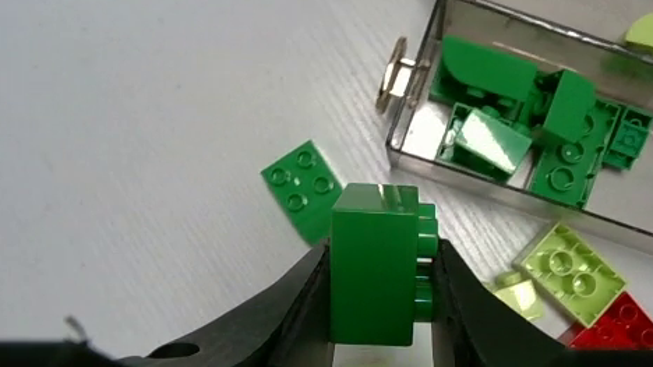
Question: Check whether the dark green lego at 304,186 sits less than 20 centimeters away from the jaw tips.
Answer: Yes

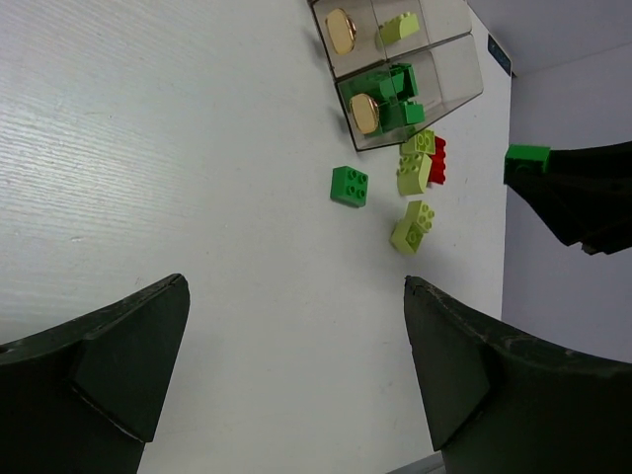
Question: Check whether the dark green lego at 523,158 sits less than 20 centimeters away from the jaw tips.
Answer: No

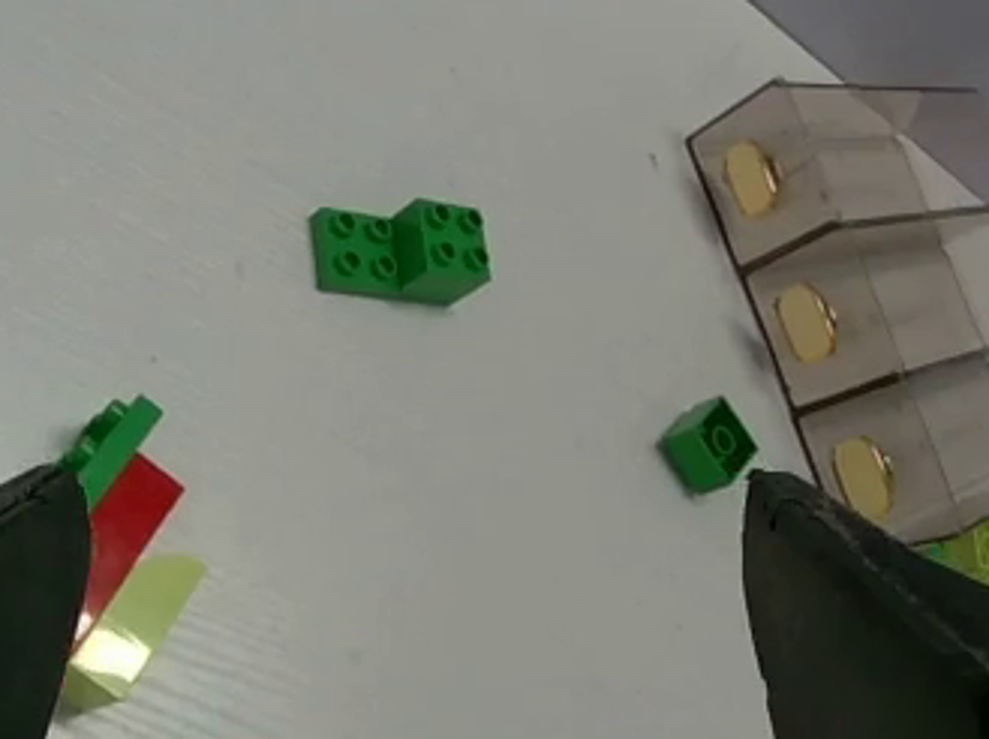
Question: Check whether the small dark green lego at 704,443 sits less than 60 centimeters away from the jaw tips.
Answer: Yes

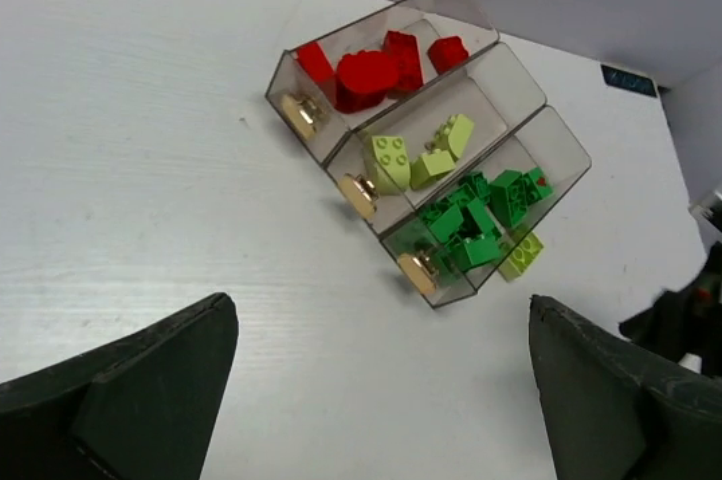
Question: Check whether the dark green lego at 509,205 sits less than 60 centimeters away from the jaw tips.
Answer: Yes

